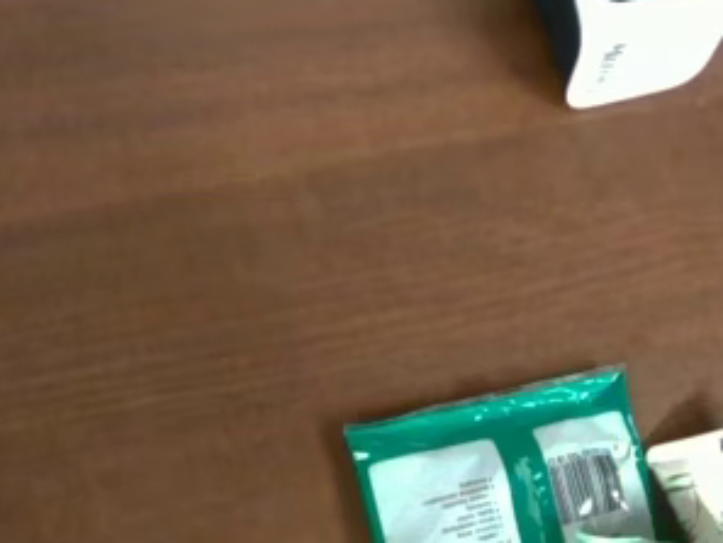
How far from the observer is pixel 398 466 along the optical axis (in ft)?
1.157

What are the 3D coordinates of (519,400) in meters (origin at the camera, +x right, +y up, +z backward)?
(0.076, -0.062, -0.370)

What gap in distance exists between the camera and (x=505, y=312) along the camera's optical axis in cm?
39.9

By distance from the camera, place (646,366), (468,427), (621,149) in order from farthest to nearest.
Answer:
(621,149) → (646,366) → (468,427)

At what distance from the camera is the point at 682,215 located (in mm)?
425

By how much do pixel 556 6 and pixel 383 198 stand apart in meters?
0.139

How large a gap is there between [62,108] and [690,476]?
1.170ft

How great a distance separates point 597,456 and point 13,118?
0.328 metres

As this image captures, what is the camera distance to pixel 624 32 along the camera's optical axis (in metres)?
0.389

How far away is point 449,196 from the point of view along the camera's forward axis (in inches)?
16.45

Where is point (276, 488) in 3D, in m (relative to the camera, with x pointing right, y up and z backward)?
(-0.038, -0.100, -0.364)

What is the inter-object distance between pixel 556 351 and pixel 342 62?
193 millimetres

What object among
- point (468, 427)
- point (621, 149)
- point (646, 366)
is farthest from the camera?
point (621, 149)

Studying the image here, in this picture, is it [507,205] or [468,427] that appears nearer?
[468,427]

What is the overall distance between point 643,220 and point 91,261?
284 mm

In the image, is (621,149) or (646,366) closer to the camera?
(646,366)

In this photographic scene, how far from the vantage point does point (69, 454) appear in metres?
0.363

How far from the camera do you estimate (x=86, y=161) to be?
1.342ft

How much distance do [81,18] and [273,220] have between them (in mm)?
146

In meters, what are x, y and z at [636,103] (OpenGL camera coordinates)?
(0.159, 0.097, -0.446)

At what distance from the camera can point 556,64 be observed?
450 millimetres

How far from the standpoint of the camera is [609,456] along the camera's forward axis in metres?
0.365
